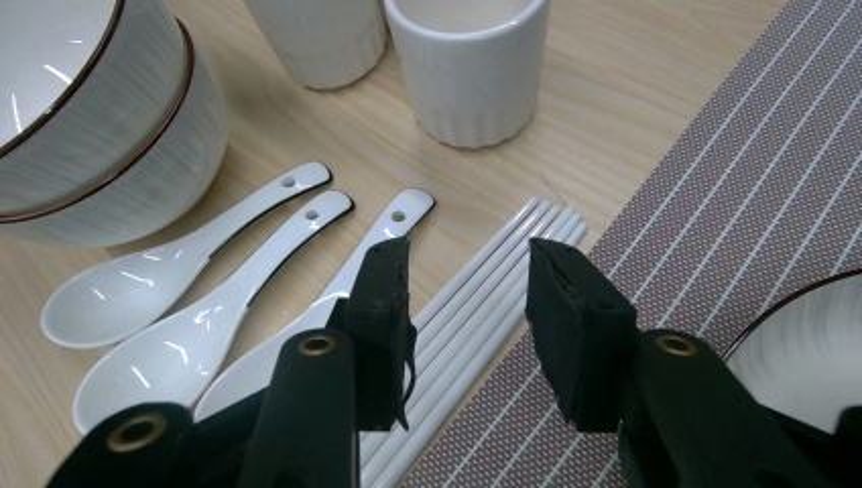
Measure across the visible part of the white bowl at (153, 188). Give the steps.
Physical size ≈ 8.8 cm
Edges: (63, 243), (217, 86)
Apparent size = √((217 − 63)² + (243 − 86)²) = 220 px
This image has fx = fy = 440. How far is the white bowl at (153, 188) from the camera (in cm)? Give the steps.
Depth = focal length × physical size ÷ apparent size = 440 × 8.8 ÷ 220 = 17.6 cm
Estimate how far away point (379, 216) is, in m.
0.196
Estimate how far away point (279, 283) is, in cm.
19.9
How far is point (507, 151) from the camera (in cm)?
21.2
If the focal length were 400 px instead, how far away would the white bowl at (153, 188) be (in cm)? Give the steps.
Depth = focal length × physical size ÷ apparent size = 400 × 8.8 ÷ 220 = 16.0 cm
